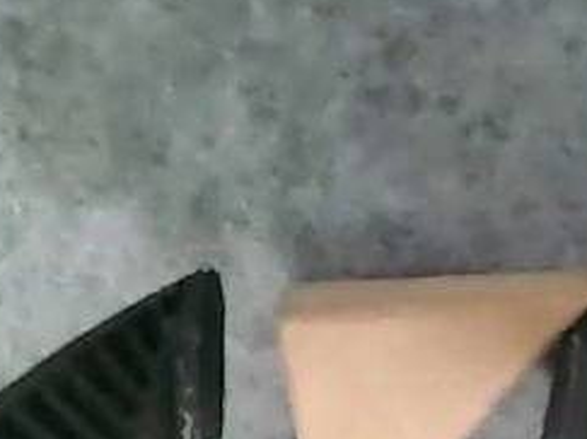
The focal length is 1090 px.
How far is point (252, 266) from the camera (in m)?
0.120
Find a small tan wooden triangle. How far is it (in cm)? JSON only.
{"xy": [399, 365], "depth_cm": 11.0}
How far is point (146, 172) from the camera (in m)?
0.120
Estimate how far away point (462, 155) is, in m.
0.110
